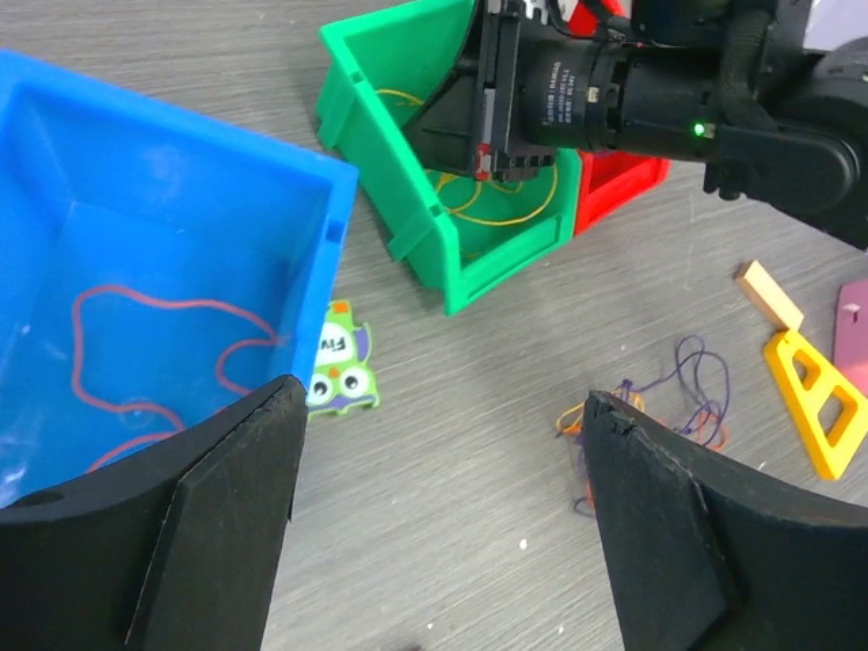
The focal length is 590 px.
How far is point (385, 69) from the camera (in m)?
0.397
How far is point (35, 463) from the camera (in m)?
0.296
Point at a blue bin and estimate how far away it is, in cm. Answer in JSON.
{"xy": [125, 209], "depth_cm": 33.2}
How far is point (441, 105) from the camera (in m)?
0.353
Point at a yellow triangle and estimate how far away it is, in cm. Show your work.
Position in the image: (832, 446)
Edges: (796, 331), (853, 454)
Size in the image = sqrt((853 - 796)^2 + (454 - 331)^2) = 136 px
True size ≈ 12.2 cm
Depth = focal length * true size / size in the image = 590 * 12.2 / 136 = 52.9 cm
